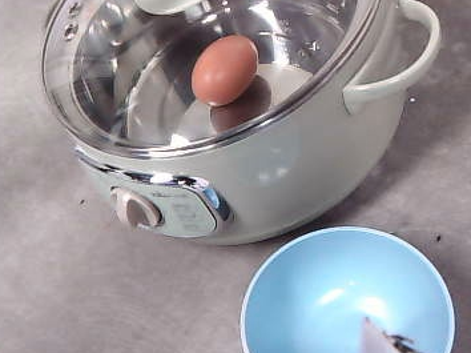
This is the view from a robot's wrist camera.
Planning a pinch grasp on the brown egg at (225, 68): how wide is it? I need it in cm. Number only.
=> 4.3
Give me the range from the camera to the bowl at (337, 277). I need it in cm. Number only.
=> 39.7
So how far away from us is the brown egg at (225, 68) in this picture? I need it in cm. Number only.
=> 44.1
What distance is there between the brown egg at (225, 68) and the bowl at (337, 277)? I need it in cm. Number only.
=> 17.1
